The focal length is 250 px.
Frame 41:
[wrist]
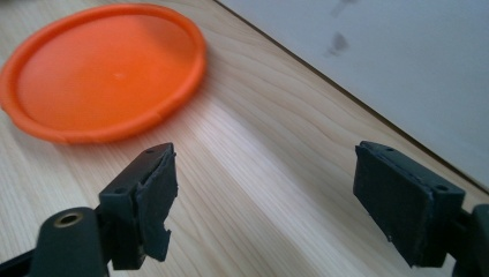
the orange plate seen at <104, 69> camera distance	0.210 m.
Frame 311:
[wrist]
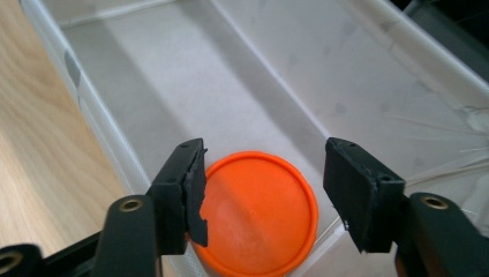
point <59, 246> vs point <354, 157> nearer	Point <354, 157>.
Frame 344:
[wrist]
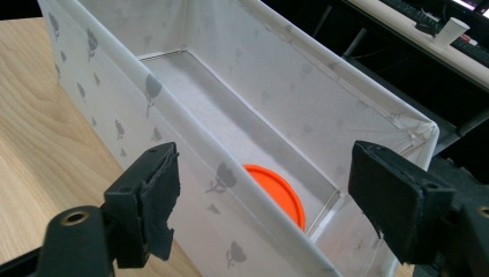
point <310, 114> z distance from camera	0.439 m.
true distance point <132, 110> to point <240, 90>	0.308 m.
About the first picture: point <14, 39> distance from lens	0.240 m.
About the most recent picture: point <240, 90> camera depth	0.519 m.
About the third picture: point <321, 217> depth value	0.403 m.
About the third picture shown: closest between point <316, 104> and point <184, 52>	Point <316, 104>.
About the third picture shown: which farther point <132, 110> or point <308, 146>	Point <308, 146>.
